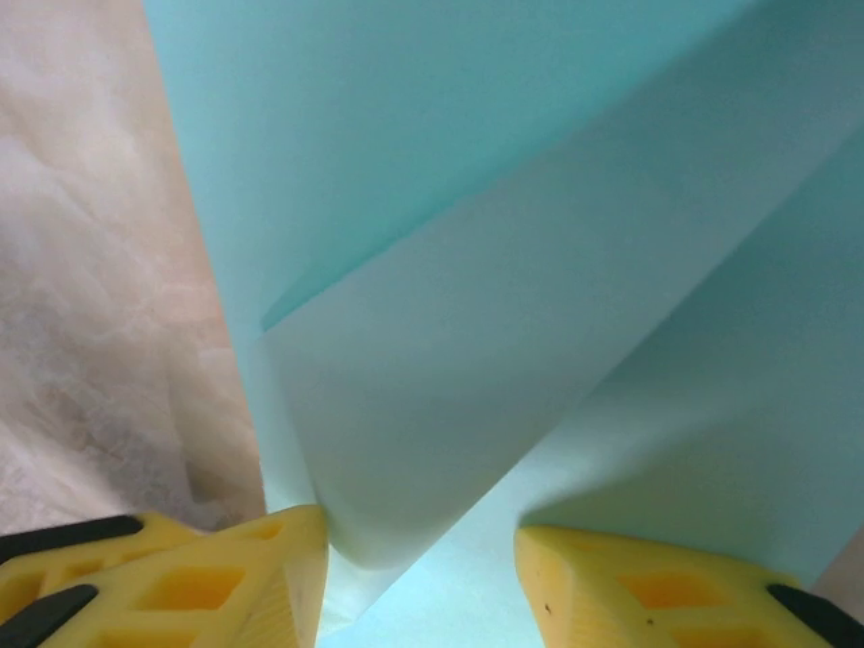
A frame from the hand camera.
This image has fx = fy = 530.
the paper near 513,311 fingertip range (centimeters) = 5
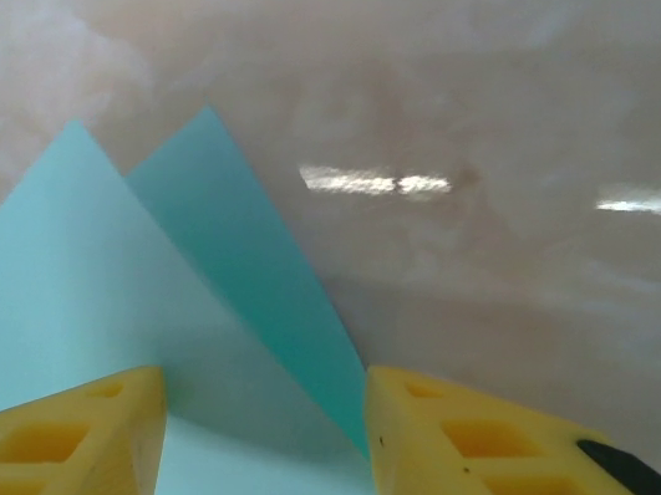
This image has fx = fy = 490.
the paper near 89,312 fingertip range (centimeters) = 6
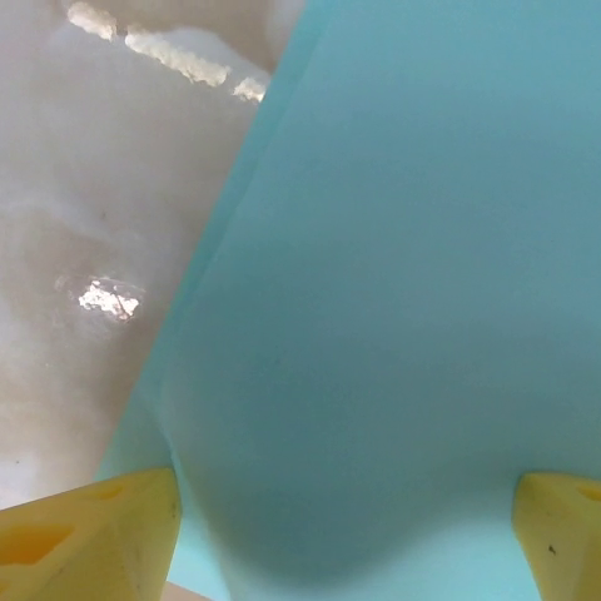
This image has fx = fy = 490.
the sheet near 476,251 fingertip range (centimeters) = 5
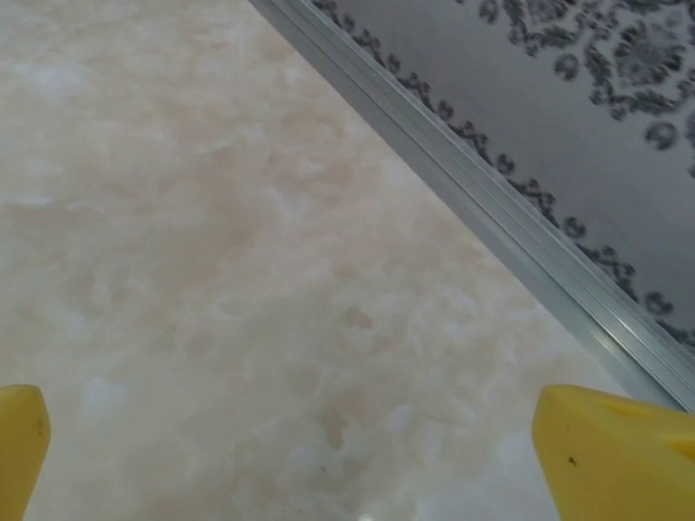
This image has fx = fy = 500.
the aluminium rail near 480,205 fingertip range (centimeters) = 21
